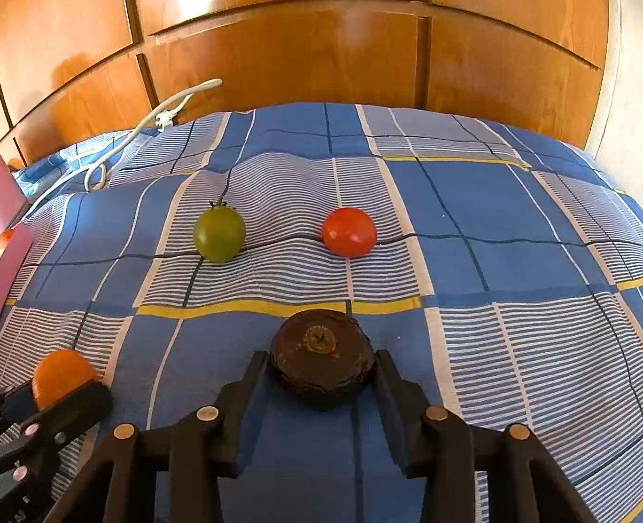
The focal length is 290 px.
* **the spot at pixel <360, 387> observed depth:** 100 millimeters
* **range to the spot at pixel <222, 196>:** 214 millimeters
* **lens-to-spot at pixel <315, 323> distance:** 115 millimeters
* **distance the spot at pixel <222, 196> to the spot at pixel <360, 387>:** 177 millimeters
